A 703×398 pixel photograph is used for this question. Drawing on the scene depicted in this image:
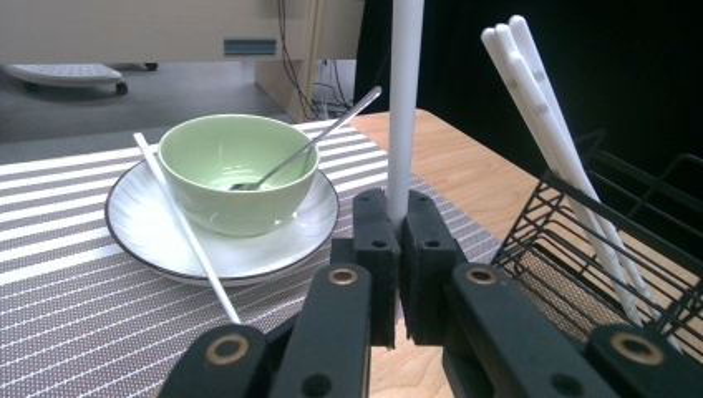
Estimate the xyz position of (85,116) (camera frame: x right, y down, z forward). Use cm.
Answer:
(-108.3, -33.3, 144.6)

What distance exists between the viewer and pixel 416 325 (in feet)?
0.27

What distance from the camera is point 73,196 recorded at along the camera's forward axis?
1.013 ft

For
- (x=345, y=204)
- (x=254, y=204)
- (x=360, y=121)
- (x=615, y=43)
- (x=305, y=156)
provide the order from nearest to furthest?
(x=254, y=204) → (x=305, y=156) → (x=345, y=204) → (x=360, y=121) → (x=615, y=43)

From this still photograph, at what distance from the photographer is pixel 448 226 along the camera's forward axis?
0.37 metres

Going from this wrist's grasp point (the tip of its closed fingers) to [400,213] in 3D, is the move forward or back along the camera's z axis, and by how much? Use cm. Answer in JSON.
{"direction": "back", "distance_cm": 2.0}

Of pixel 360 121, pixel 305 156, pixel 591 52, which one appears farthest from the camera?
pixel 591 52

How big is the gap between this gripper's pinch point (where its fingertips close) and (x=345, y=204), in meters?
0.26

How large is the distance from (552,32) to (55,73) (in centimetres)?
183.5

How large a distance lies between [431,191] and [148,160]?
289mm

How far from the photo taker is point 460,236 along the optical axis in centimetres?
36.2

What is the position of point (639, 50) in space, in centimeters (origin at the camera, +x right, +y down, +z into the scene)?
(56.9, -29.5, 70.8)

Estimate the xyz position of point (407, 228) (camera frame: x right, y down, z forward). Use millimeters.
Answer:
(14, 7, 89)

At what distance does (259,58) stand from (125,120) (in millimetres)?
618

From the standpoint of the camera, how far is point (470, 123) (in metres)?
1.27

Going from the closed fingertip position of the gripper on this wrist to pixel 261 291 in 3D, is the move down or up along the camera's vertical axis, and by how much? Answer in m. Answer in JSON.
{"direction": "down", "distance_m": 0.061}

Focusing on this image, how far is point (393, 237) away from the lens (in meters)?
0.08

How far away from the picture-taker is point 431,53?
1.35 m

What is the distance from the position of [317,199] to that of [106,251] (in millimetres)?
172

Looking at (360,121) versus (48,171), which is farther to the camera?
(360,121)

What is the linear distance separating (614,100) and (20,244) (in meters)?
0.98

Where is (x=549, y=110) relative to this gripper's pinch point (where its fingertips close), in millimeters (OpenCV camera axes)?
(95, -55, 76)

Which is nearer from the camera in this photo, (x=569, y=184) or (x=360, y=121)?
(x=569, y=184)

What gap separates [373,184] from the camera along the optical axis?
40.7 centimetres

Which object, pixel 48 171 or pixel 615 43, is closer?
pixel 48 171

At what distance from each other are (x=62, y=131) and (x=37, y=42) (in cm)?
39.2

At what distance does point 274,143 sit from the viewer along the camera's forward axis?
0.33 m
